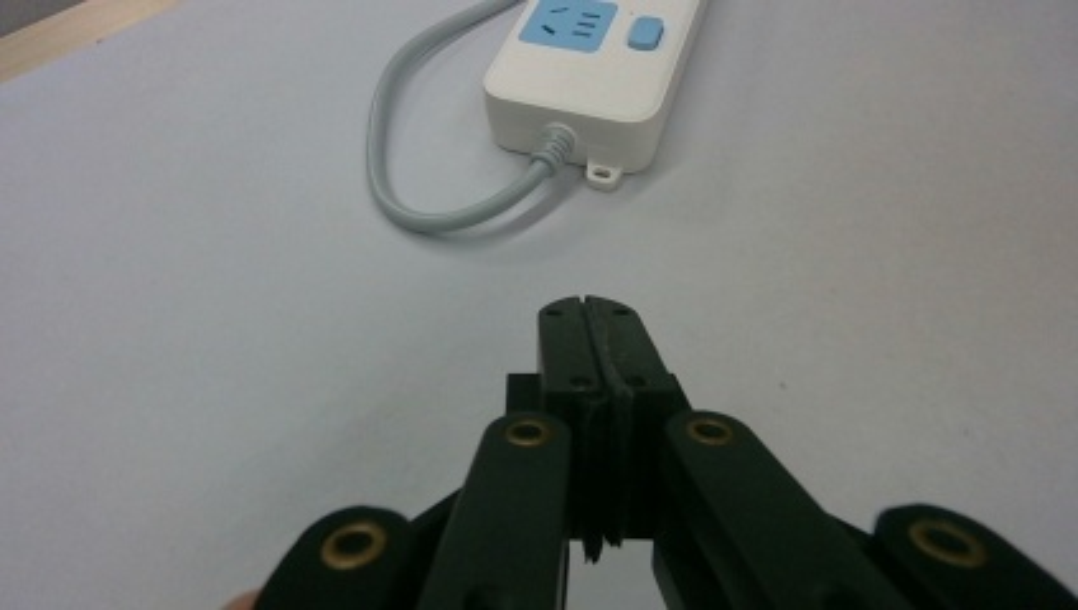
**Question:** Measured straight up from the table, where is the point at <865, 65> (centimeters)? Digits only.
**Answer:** 0.0

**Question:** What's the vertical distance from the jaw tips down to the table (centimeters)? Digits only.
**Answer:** 6.8

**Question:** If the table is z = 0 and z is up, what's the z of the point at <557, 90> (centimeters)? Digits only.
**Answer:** 3.0

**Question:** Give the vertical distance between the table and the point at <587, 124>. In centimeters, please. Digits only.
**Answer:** 2.5

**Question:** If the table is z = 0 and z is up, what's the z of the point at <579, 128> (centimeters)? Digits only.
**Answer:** 2.3

